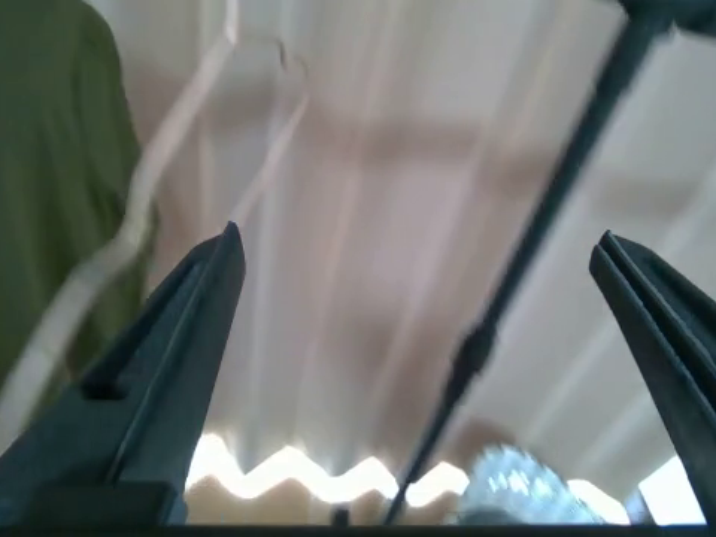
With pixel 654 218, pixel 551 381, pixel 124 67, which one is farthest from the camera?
pixel 551 381

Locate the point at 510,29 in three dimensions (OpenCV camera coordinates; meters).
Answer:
(0.164, -0.256, 0.510)

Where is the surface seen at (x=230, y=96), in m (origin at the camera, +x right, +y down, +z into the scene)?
(-0.137, -0.186, 0.534)

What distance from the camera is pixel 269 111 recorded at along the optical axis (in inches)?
21.72

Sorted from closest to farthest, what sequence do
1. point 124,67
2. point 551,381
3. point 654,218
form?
point 124,67 → point 654,218 → point 551,381

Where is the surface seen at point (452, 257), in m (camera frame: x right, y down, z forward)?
(0.142, -0.016, 0.715)

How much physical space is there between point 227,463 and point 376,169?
2.480ft

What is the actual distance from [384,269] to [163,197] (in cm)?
31.0

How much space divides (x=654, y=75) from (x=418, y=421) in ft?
2.42

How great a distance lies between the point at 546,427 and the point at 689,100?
28.41 inches

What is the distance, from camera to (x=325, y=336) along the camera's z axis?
2.638 ft

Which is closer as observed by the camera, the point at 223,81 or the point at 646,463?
the point at 223,81

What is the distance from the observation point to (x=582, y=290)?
77.9 cm

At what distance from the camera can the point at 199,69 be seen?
0.51 m

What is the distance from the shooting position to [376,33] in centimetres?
50.5

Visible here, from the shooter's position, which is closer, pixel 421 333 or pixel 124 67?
pixel 124 67

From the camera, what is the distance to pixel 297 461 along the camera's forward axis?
107.1 cm

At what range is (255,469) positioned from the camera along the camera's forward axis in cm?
105.2

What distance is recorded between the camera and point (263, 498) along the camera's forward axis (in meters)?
1.01

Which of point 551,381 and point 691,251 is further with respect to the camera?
point 551,381

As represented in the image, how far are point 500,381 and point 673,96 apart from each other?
1.870 feet

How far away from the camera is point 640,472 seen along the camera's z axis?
1.14 metres

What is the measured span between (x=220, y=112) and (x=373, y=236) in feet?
0.83
